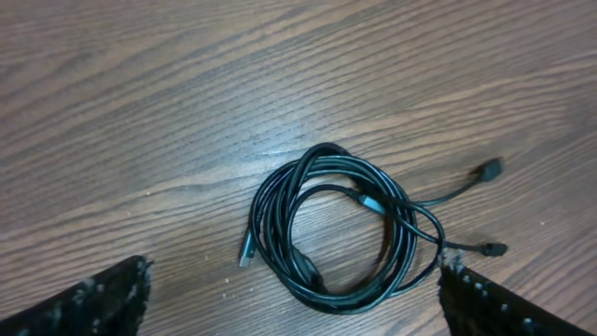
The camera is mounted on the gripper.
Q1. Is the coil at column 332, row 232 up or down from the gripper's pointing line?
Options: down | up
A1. down

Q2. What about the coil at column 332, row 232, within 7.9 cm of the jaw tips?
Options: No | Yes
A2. No

